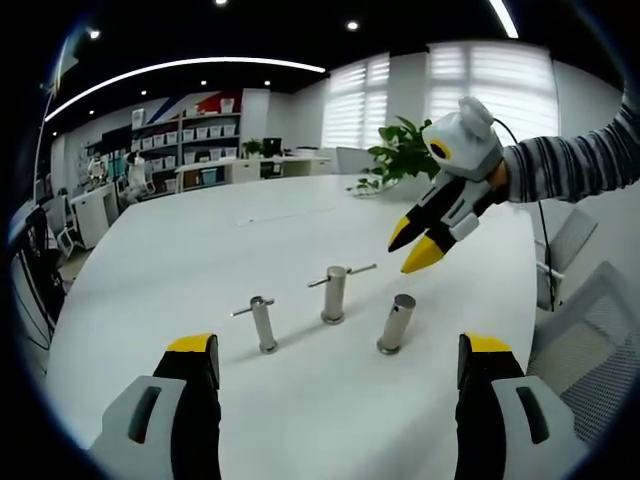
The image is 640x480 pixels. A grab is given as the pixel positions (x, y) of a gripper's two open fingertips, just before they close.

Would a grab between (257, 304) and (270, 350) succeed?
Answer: Yes

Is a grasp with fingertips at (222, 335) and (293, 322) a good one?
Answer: Yes

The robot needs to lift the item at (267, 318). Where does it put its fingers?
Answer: [[222, 335], [292, 317]]

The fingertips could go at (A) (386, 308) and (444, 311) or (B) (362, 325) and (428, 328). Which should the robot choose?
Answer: B

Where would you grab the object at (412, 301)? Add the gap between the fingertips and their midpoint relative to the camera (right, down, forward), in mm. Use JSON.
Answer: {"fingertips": [[376, 318], [416, 331]], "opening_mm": 42, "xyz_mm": [59, 76, 183]}

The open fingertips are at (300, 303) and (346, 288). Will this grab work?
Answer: Yes

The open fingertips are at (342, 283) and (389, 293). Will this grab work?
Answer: No

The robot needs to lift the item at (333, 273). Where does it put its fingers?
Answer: [[307, 290], [355, 304]]

